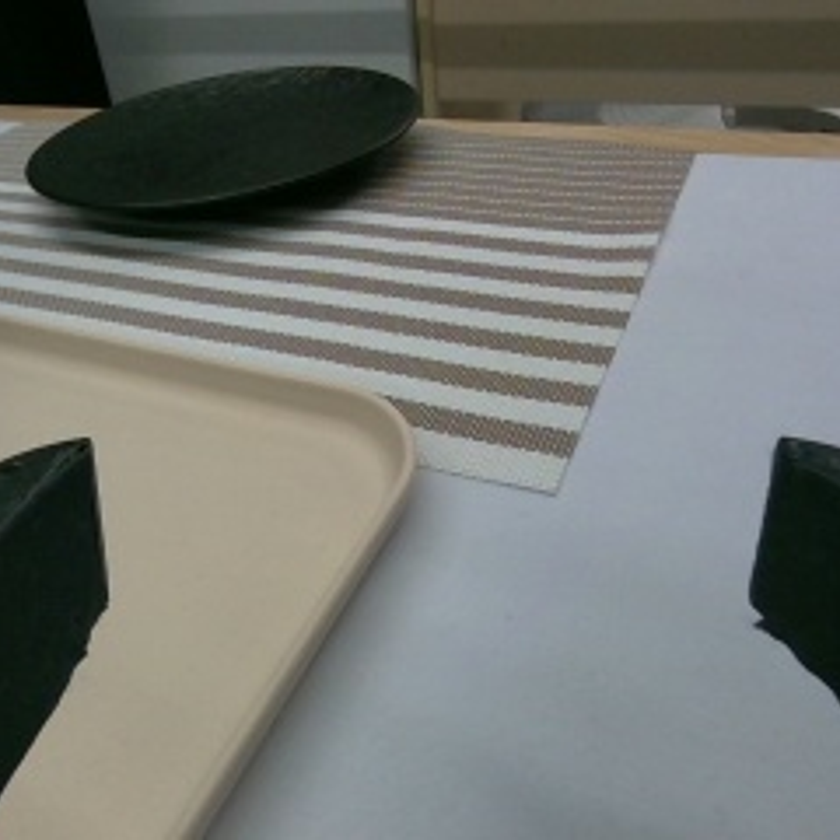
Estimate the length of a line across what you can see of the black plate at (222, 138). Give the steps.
Real span ≈ 19.9 cm
Opposite edges: (30, 178), (414, 101)
Span in the image = √((414 − 30)² + (178 − 101)²) = 392 px
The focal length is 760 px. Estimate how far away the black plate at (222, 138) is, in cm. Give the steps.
Depth = focal length × real span ÷ span in the image = 760 × 19.9 ÷ 392 = 38.6 cm
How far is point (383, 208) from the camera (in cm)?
35.1
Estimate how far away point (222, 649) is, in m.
0.170
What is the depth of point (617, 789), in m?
0.139
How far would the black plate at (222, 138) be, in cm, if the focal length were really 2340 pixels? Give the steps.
Depth = focal length × real span ÷ span in the image = 2340 × 19.9 ÷ 392 = 118.8 cm
